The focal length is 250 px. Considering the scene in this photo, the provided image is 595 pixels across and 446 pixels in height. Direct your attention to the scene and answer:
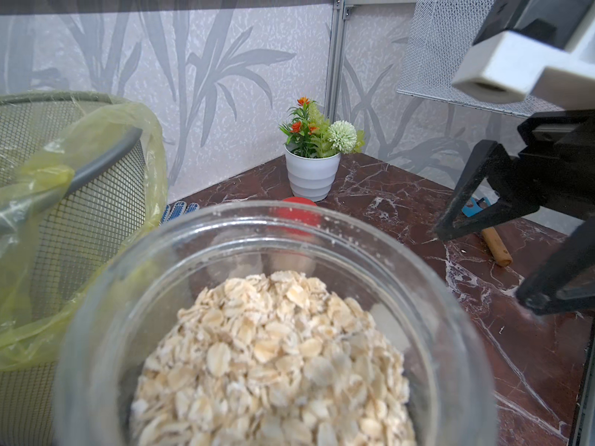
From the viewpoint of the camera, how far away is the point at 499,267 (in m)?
0.484

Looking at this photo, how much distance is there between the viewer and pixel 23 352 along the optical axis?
12.5 cm

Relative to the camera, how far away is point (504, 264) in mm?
480

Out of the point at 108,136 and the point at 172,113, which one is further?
the point at 172,113

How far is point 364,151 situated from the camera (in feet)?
2.873

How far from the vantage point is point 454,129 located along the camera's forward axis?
2.206ft

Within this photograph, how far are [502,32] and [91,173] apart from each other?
0.230 meters

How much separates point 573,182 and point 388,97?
0.650 m

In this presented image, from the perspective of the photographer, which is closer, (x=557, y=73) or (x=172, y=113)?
(x=557, y=73)

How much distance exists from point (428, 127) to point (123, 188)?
755 mm

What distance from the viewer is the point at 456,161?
69.9 cm

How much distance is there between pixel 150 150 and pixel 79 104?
0.145 metres

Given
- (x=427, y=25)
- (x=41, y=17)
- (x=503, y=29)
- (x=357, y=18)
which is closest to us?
(x=503, y=29)

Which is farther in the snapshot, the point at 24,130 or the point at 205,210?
the point at 24,130

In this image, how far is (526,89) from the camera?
0.136m

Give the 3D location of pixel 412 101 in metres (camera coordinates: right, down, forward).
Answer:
(0.311, -0.311, 0.711)

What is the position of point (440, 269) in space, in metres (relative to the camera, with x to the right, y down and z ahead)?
(0.255, 0.079, 0.473)

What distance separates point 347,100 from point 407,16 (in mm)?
248

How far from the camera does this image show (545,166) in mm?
197

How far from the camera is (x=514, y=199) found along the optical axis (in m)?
0.218

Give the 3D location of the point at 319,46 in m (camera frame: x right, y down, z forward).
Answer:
(0.064, -0.491, 0.749)

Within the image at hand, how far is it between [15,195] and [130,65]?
0.476 metres

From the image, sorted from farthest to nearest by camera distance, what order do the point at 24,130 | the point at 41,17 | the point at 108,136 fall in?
the point at 41,17 → the point at 24,130 → the point at 108,136
